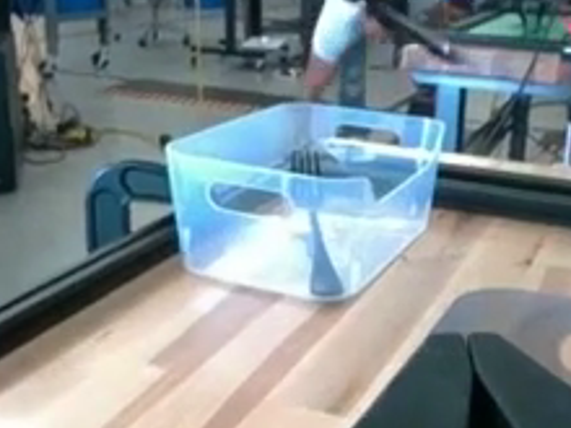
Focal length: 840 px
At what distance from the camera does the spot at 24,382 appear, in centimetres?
About 43.0 cm.
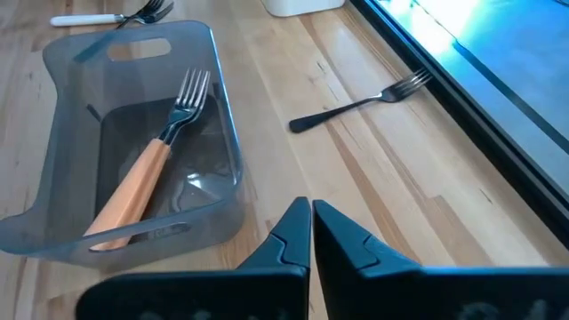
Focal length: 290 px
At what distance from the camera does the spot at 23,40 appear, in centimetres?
About 37.5 cm.
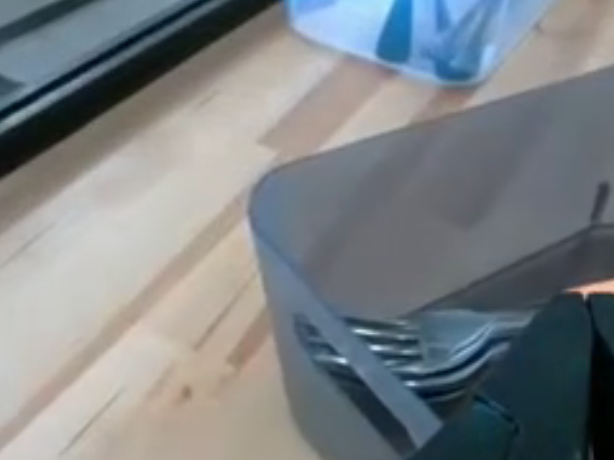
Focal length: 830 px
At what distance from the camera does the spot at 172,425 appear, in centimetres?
About 28.4 cm.
